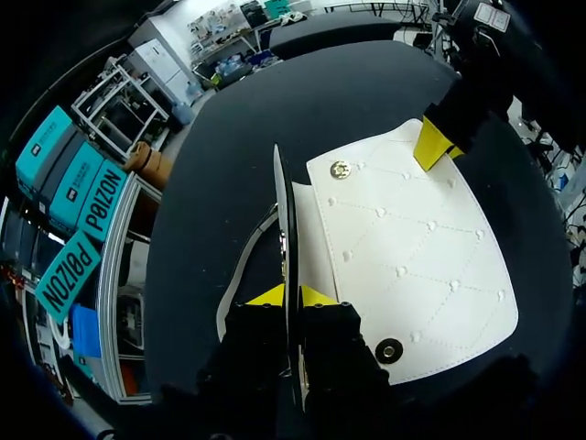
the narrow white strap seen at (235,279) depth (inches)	8.0
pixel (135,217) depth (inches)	40.5
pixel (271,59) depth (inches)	111.9
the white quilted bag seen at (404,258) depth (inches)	4.7
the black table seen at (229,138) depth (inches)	13.3
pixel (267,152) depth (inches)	10.8
